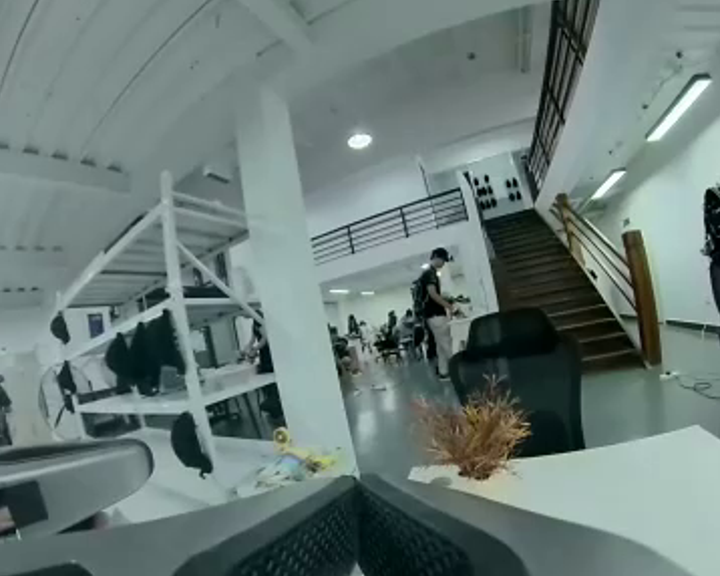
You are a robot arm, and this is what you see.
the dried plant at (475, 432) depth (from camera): 0.5m
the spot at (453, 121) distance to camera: 5.8m
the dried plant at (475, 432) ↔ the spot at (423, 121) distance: 6.7m
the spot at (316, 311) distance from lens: 1.5m
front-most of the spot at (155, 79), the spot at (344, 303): the spot at (155, 79)
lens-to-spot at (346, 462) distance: 1.1m
